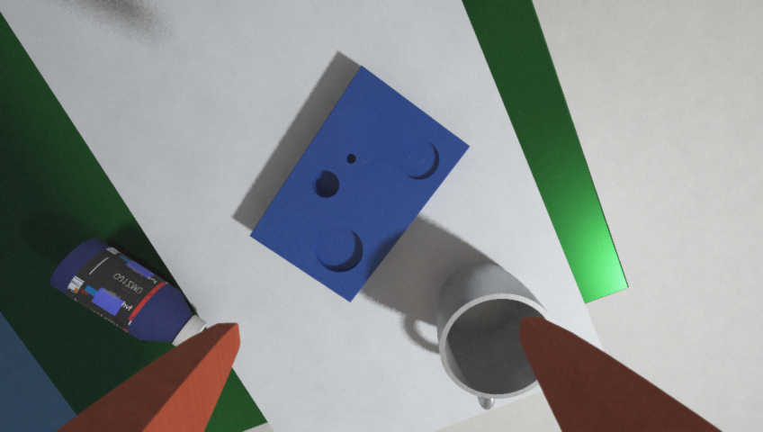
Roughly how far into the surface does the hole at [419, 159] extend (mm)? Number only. 3
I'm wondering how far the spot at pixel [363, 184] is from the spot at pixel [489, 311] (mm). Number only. 168
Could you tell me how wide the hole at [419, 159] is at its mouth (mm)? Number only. 32
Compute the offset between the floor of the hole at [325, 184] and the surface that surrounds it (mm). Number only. 16
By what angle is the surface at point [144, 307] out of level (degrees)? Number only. 35
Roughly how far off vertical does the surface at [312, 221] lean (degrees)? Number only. 90
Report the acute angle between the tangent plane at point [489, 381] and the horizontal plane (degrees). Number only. 89
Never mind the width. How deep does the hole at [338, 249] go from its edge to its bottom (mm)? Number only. 7
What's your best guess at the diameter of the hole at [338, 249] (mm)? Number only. 42
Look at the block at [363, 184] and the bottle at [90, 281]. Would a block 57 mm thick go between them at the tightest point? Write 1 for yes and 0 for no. 1
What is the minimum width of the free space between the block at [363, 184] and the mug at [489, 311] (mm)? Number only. 58
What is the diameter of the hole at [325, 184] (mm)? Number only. 23
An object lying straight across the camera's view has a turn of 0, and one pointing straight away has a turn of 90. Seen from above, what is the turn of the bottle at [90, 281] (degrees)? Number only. 36
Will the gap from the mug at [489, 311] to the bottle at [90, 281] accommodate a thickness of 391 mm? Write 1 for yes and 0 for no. 0
